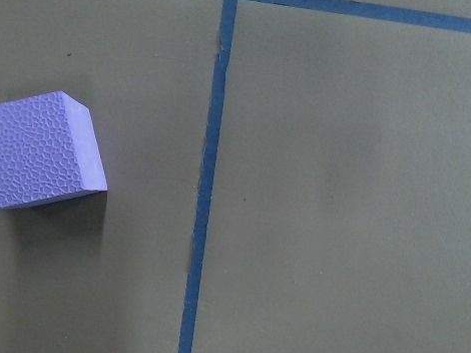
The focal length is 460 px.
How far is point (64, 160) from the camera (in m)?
0.28
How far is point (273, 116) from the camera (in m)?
0.34
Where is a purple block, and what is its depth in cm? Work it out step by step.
Pixel: (33, 152)
Opposite edges: (25, 99), (47, 202)
Size in the image = sqrt((47 - 25)**2 + (202 - 99)**2) = 105 px
Physical size ~ 6.3 cm
Depth = focal length * physical size / size in the image = 460 * 6.3 / 105 = 27.6 cm
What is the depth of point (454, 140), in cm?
34.3
